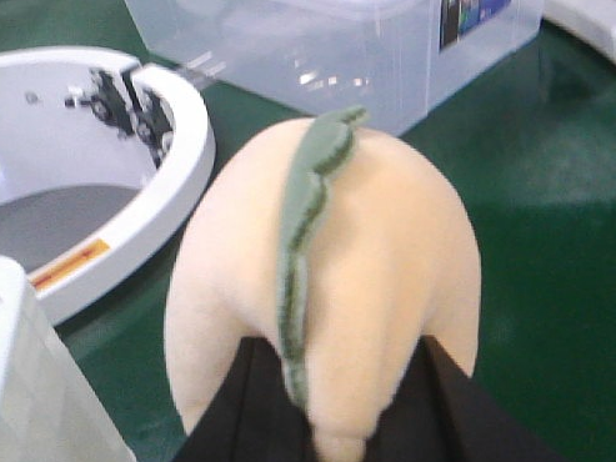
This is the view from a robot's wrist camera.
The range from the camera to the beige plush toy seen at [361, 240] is 0.105 m.
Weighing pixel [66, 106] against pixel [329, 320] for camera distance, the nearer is pixel [329, 320].
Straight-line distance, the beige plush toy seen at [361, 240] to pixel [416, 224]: 0.014 m.
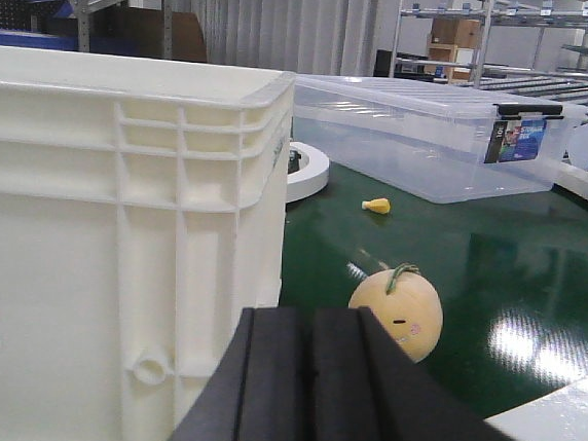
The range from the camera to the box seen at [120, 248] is 0.249 m.
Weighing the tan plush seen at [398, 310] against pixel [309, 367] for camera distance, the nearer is pixel [309, 367].
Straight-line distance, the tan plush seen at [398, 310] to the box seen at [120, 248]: 0.223 m.
